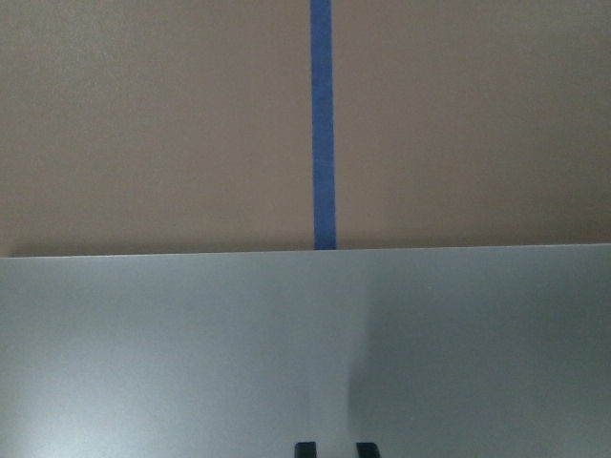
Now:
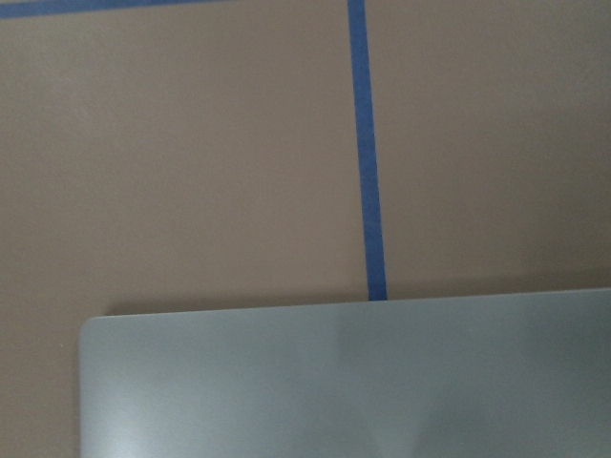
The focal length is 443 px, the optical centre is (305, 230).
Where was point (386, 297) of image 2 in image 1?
[334, 246]
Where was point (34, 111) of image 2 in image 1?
out of view
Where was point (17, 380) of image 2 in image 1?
out of view
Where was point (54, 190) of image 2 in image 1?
out of view
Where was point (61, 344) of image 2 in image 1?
out of view
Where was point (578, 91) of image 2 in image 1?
out of view
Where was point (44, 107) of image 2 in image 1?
out of view
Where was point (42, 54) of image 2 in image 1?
out of view
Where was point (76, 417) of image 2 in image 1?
out of view
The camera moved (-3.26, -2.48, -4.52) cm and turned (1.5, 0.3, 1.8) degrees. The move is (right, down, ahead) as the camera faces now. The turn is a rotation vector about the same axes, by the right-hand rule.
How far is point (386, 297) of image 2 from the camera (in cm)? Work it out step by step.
Same point in image 1: (334, 246)
Lens distortion: small
Corrected for the turn = (334, 246) rotated by (-1.5, -0.3, -1.8) degrees = (332, 257)
Disparity in x = 332 − 386 = -54 px
Pixels from centre = 332 − 305 = 27 px
Depth = (focal length × move right − pixels from centre × move ahead) ÷ disparity = (443 × (-3.26) − 27 × (-4.52)) ÷ (-54) = (-1444.18 − (-122.04)) ÷ (-54) = -1322.14 ÷ (-54) = 24.5 cm
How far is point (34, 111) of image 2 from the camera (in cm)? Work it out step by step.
Same point in image 1: out of view, so can't triangulate
Depth ≈ 27.8 cm
